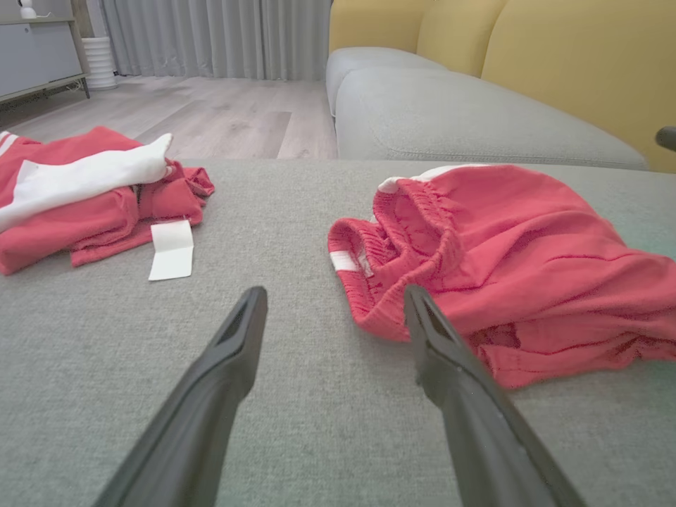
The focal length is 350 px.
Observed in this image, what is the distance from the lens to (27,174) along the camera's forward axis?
265mm

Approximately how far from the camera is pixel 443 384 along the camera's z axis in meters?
0.078

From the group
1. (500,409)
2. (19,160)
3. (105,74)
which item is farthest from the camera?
(105,74)

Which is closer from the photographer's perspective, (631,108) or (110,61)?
(631,108)

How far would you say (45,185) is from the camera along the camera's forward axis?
249mm

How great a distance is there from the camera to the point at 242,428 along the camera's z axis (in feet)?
0.476

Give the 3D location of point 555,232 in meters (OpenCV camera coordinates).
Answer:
(0.126, -0.012, 0.199)

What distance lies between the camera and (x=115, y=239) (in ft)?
0.778

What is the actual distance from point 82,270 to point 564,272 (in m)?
0.284

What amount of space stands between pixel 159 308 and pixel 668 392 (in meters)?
0.274

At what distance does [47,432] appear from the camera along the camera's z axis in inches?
5.50

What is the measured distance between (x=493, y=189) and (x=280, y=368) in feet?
0.595

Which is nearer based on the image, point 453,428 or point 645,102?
point 453,428

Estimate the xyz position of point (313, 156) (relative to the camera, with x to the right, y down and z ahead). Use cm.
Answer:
(-11.0, -43.2, 156.2)

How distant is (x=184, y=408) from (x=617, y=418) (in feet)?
0.622

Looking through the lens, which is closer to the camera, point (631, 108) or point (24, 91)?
point (631, 108)

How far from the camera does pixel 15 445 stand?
5.30 inches

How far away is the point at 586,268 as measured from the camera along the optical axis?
16.8 centimetres

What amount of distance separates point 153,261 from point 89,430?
0.114 meters

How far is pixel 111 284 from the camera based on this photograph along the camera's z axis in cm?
21.0

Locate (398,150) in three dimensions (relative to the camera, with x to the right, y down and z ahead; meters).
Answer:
(0.107, -0.183, 0.622)

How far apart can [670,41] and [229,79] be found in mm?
3308

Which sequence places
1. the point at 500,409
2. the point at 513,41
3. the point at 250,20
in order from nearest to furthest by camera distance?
the point at 500,409 → the point at 513,41 → the point at 250,20
